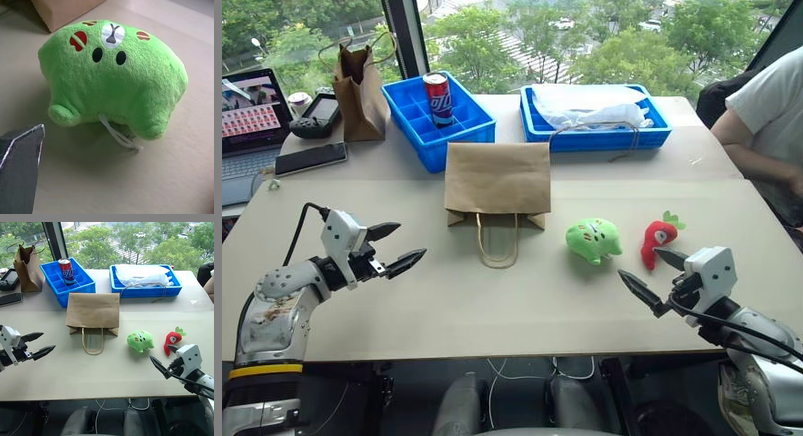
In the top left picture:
the green plush at pixel (112, 75) distance from viewpoint: 17.0 cm
lens-to-pixel (7, 12) distance: 27.3 cm
Euclidean distance the green plush at pixel (112, 75) to pixel (61, 72): 3.3 cm
pixel (154, 164) distance from lens: 18.3 cm
